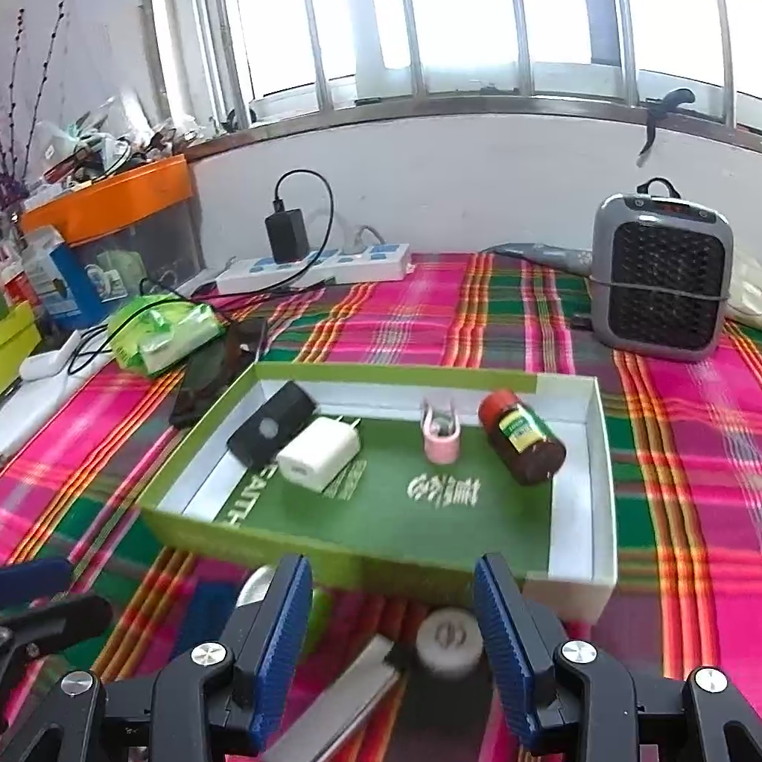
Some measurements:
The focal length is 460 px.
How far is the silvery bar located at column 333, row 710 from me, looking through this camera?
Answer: about 6.2 in
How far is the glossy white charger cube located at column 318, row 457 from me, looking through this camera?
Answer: about 9.9 in
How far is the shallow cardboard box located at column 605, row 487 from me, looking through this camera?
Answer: about 7.9 in
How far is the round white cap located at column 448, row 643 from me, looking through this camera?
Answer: about 6.5 in
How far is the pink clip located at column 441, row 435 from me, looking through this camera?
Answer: about 10.5 in
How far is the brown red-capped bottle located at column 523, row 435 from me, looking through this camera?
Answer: about 9.1 in
